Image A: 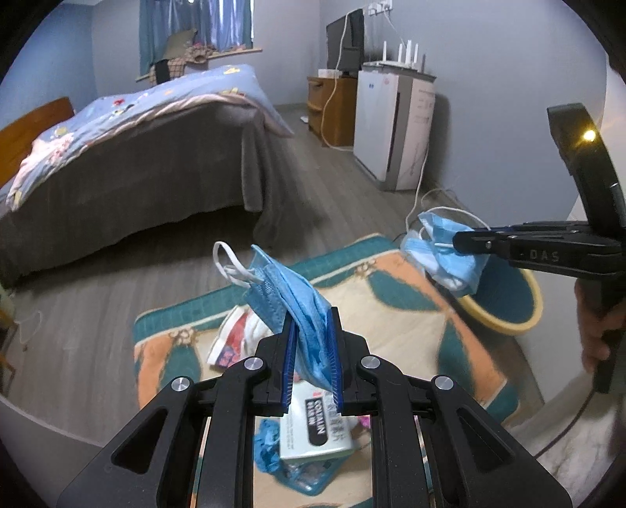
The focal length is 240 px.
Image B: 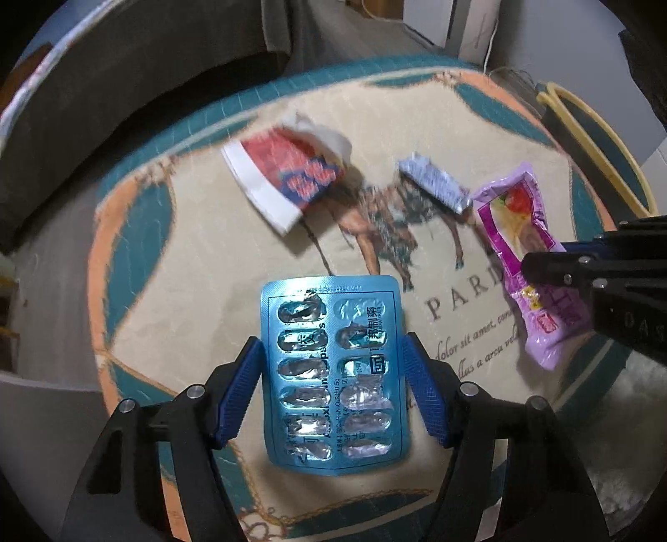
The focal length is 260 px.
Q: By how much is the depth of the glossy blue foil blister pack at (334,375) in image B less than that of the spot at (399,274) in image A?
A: 12.0 inches.
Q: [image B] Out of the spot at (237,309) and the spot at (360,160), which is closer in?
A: The spot at (237,309).
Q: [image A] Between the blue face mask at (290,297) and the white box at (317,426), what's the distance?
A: 6.8 inches.
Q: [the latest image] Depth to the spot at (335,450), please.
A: 3.7 inches.
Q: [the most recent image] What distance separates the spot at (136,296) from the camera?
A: 5.9 inches.
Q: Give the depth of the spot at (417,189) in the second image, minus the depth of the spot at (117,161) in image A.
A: -14.2 inches.
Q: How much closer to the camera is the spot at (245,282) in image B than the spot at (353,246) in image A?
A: 12.0 inches.
